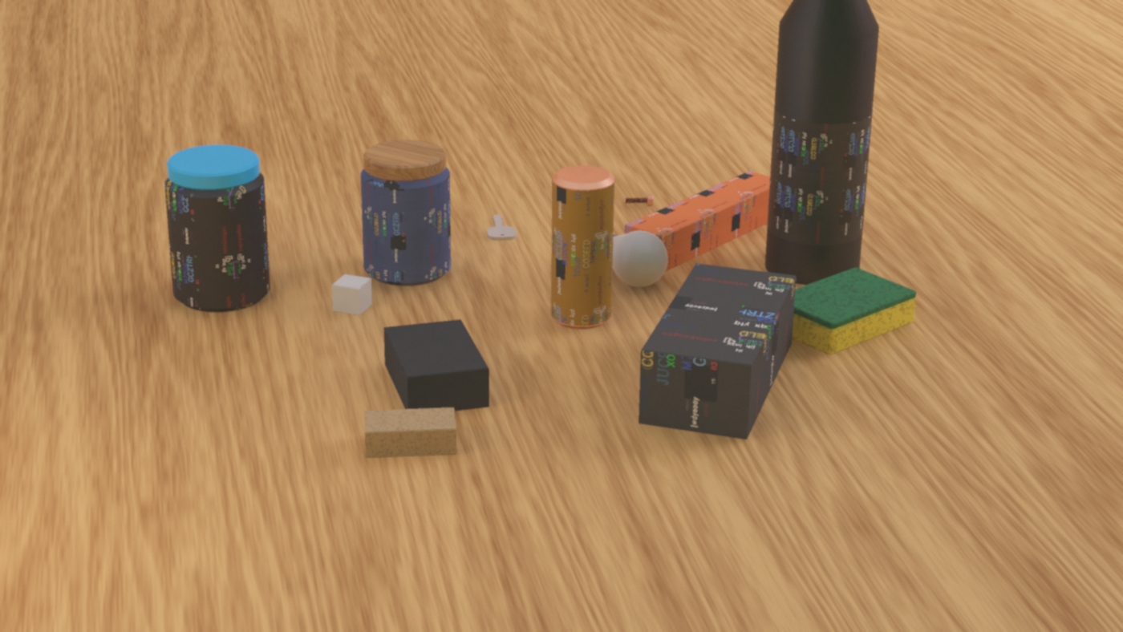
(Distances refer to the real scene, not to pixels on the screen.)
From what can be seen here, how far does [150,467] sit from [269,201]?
55.8 centimetres

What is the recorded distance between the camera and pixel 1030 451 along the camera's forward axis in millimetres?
1466

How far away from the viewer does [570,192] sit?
5.280 ft

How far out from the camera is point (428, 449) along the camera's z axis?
1.45m

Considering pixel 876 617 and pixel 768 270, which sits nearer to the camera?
pixel 876 617

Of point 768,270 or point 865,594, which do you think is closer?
point 865,594

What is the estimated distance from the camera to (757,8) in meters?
2.64

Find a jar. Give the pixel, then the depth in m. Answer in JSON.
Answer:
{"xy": [217, 228], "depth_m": 1.648}

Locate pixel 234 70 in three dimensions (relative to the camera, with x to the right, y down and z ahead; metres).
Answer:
(-0.399, -0.300, 2.347)

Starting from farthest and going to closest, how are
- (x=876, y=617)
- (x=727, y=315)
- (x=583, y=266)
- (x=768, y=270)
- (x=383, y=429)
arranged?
(x=768, y=270), (x=583, y=266), (x=727, y=315), (x=383, y=429), (x=876, y=617)

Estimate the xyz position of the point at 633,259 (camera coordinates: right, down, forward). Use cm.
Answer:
(6.4, -5.1, 171.9)

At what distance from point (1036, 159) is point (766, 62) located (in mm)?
436

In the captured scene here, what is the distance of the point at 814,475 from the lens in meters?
1.43

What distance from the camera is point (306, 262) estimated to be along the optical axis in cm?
179.2

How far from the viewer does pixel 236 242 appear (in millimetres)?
1659

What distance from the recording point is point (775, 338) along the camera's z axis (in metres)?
1.55

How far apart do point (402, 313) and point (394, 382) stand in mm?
146

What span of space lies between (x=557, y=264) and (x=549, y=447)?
0.761 ft

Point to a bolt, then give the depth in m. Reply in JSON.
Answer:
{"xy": [641, 200], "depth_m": 1.934}
